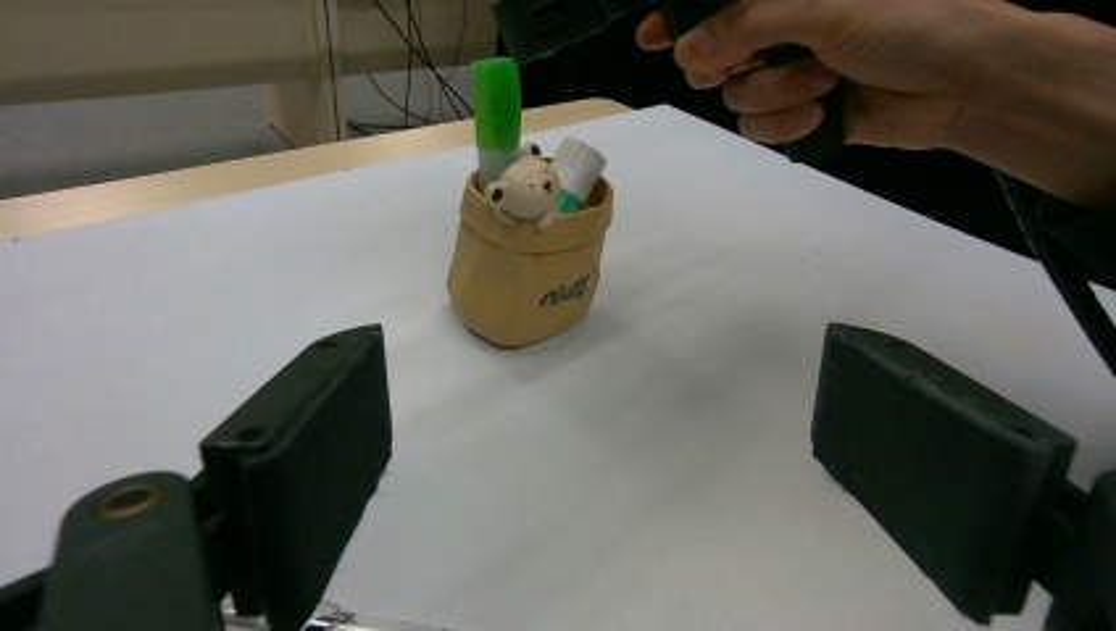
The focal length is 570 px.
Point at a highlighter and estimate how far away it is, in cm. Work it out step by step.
Location: (498, 101)
Opposite edges: (475, 123), (519, 123)
Size in pixels = 519 - 475 = 44 px
Actual size ~ 2.2 cm
Distance from the camera = focal length * actual size / size in pixels = 570 * 2.2 / 44 = 28.5 cm
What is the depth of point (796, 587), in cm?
22.0
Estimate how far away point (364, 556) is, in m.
0.206
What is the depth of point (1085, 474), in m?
0.286
